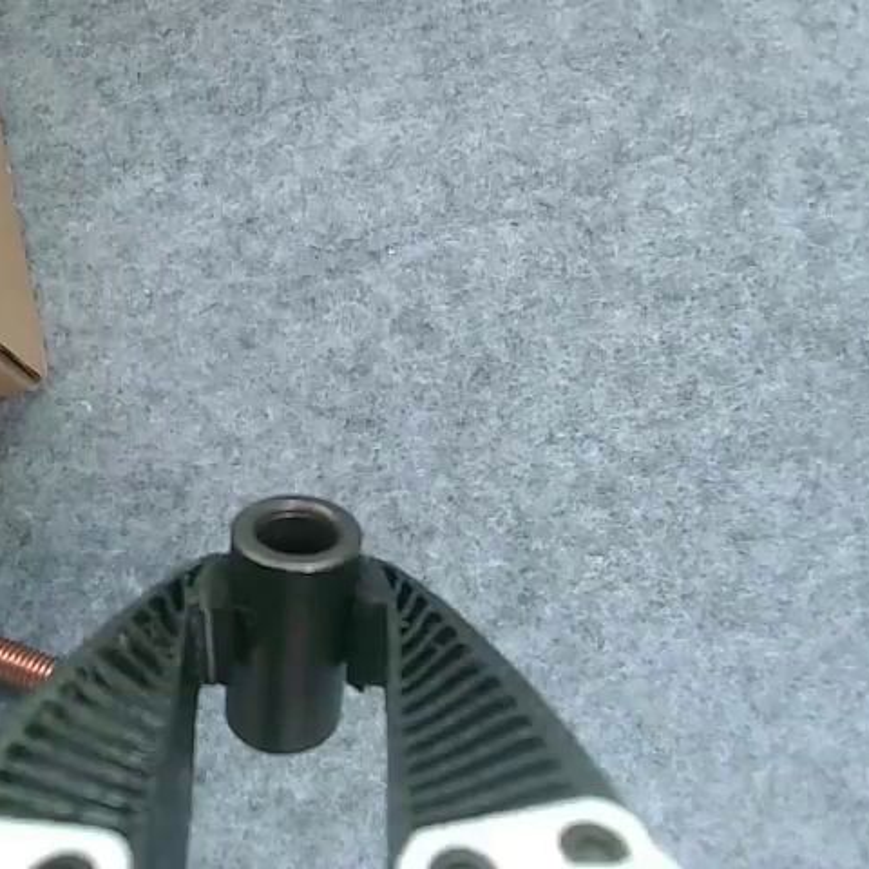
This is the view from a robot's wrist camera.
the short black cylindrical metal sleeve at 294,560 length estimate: 4 centimetres
